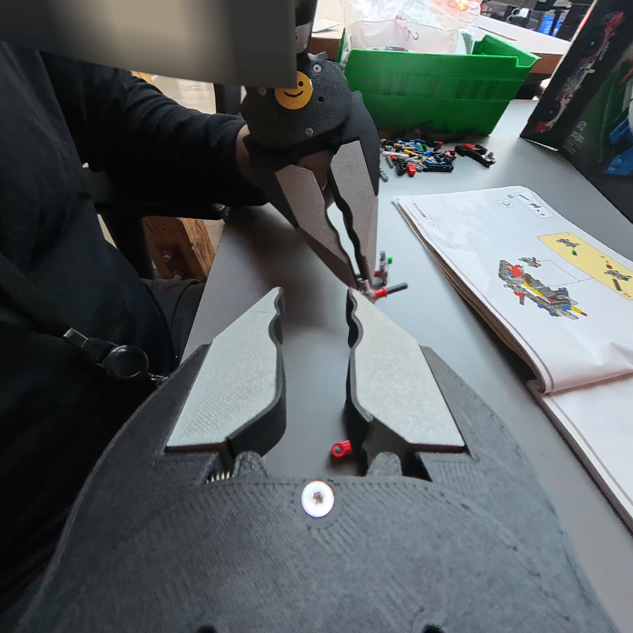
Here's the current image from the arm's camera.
Input: At what distance from the camera does the open instruction booklet at pixel x=513, y=274 appear?
Output: 25.2 centimetres
Input: the loose red bush at pixel x=341, y=448 vs the green bin at pixel x=428, y=89, which is further away
Output: The green bin
Input: What's the z-distance of the spot at x=497, y=172 from the camera?
Output: 39.4 centimetres
Input: Who is nearer to the camera, the spot at x=385, y=123 or the spot at x=211, y=362?
Output: The spot at x=211, y=362
Input: how far is the loose red bush at pixel x=341, y=448 from the open instruction booklet at pixel x=513, y=274 in real life
Output: 22.9 centimetres
